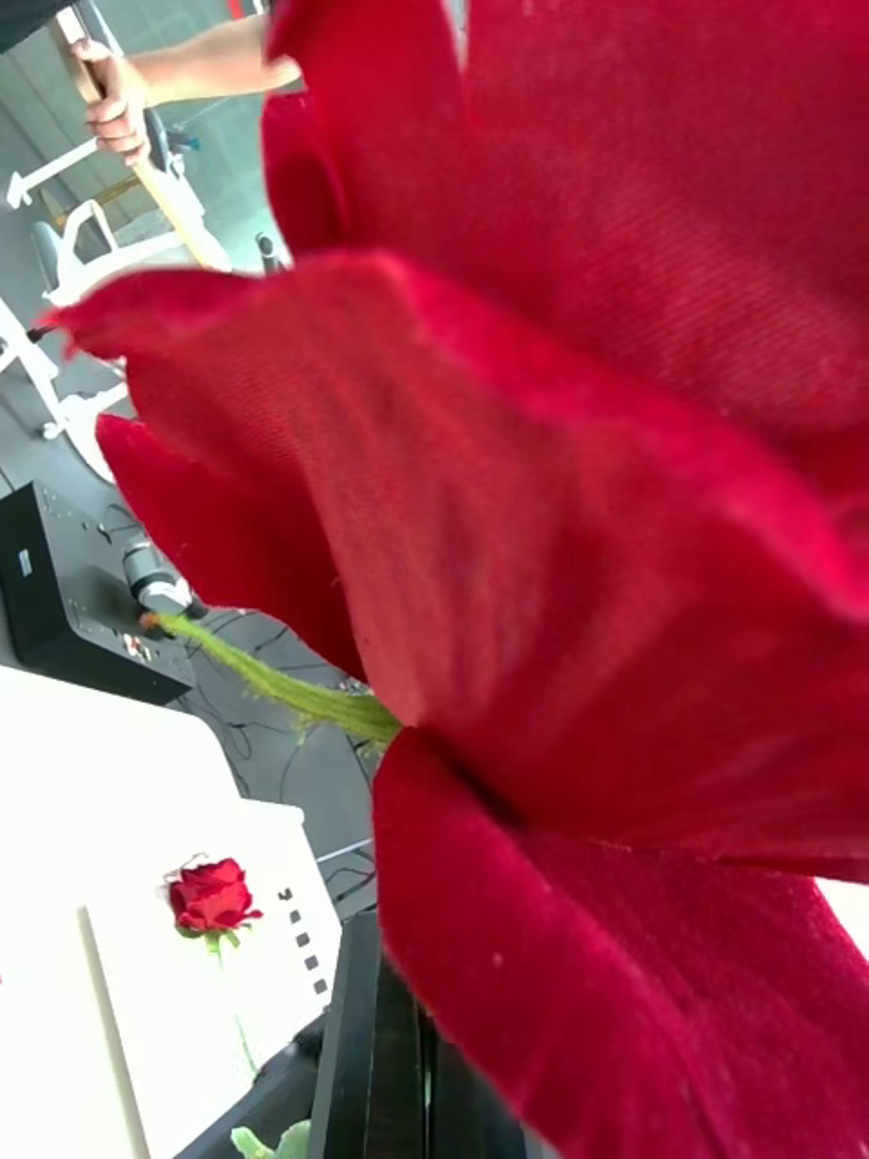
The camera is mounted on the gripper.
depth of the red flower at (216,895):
708 mm.
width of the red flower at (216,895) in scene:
77 mm.
